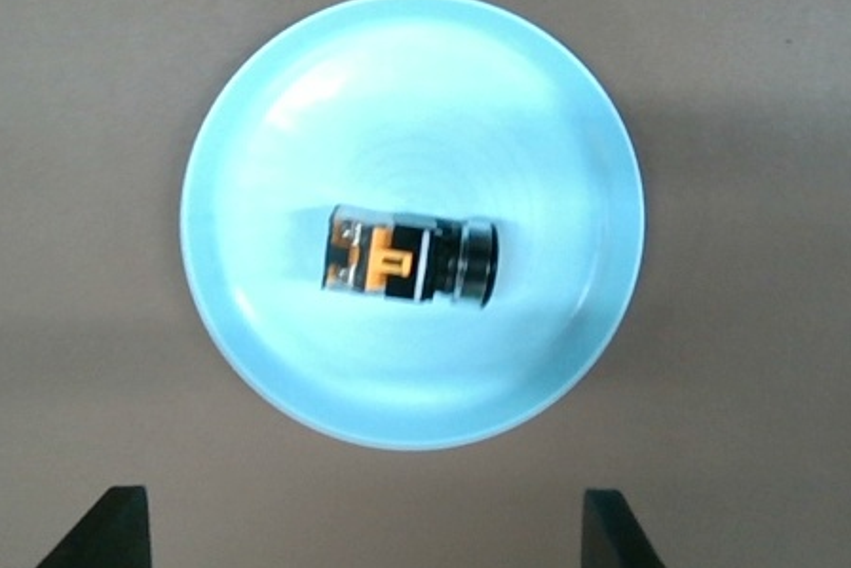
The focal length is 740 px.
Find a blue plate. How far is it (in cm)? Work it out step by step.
Pixel: (396, 101)
Edges: (181, 220), (642, 220)
Span in the image = 642 - 181 = 461 px
True span: about 18.6 cm
Depth = focal length * true span / span in the image = 740 * 18.6 / 461 = 29.9 cm
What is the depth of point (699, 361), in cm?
32.8
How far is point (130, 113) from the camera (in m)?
0.303
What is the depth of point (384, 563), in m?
0.346
